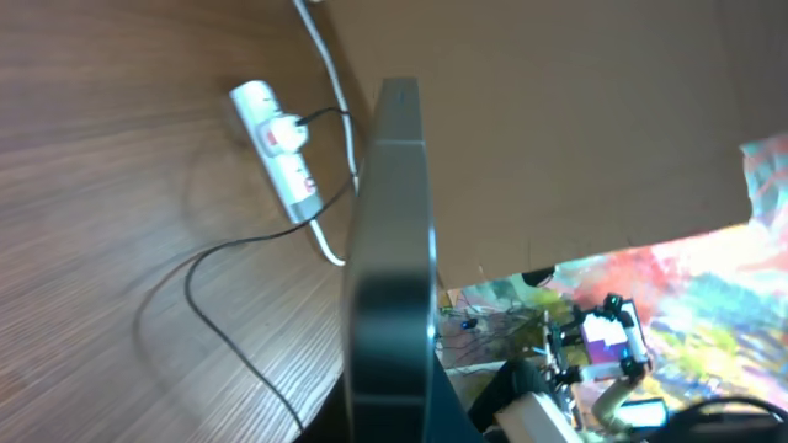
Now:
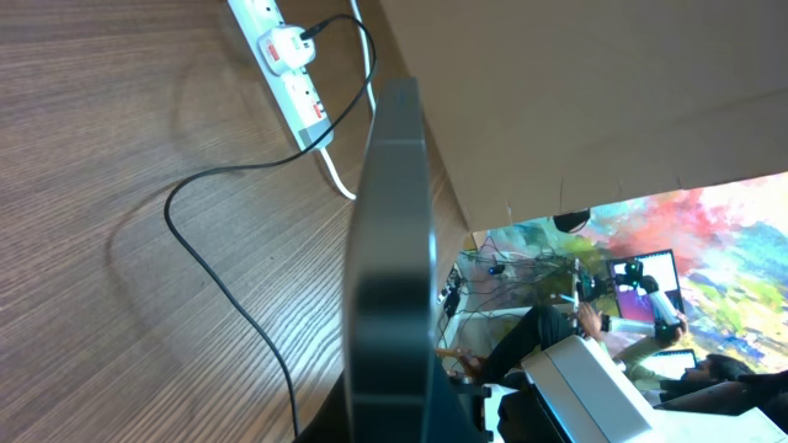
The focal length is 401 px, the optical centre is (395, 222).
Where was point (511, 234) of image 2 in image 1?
[482, 288]
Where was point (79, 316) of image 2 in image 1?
[98, 388]
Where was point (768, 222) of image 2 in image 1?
[714, 271]
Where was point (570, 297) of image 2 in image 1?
[542, 349]
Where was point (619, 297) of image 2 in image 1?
[589, 347]
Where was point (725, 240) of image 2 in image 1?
[679, 289]
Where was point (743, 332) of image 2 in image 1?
[705, 378]
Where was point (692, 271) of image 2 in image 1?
[653, 319]
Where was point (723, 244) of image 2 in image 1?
[677, 293]
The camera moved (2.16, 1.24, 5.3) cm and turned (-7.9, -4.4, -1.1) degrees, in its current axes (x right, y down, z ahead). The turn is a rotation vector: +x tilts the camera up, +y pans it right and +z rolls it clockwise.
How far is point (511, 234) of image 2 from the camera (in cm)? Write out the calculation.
In image 1: (482, 288)
Lens distortion: small
Without the rotation = (482, 288) rotated by (7.9, 4.4, 1.1) degrees = (513, 235)
Disparity in x = 513 - 511 = 2 px, too small to triangulate
Depth by eye: about 246.7 cm
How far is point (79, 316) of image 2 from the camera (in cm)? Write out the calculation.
In image 1: (98, 388)
Lens distortion: small
Without the rotation = (98, 388) rotated by (7.9, 4.4, 1.1) degrees = (152, 315)
Disparity in x = 152 - 79 = 73 px
Pixels from centre = 152 - 395 = -243 px
Depth = (focal length * move right - pixels from centre * move ahead) / disparity = (401 * 2.16 - (-243) * 5.3) / 73 = (866.16 - (-1287.9)) / 73 = 2154.06 / 73 = 29.5 cm
